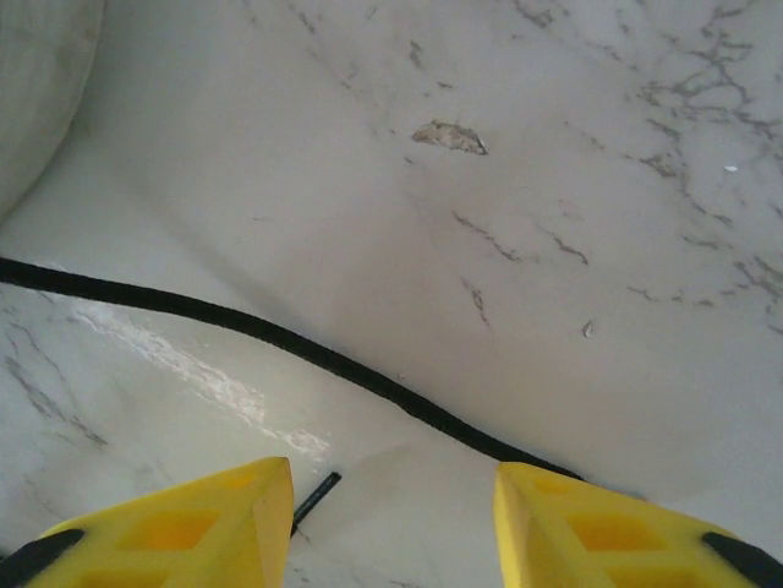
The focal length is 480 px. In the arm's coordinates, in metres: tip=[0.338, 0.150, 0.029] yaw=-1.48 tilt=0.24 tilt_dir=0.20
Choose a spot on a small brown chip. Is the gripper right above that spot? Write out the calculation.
Small brown chip: at (449, 136)
Where the gripper would land: (396, 440)
Error right in the picture ~ 0.010 m
Error up in the picture ~ 0.066 m
Picture right, in the arm's axes = (cos(yaw), sin(yaw)) = (cos(-1.48), sin(-1.48)) = (0.091, -0.996)
Picture up, in the arm's axes = (-sin(yaw), cos(yaw)) = (0.996, 0.091)
Move = error right * picture right + error up * picture up = 0.010 * (0.091, -0.996) + 0.066 * (0.996, 0.091) = (0.067, -0.004) m
Target = tip + move = (0.338, 0.150) + (0.067, -0.004) = (0.405, 0.146) m
Length of the move = sqrt(0.067**2 + (-0.004)**2) = 0.067 m
Lined up (within 0.02 m)? 0.067 >= 0.02, so no
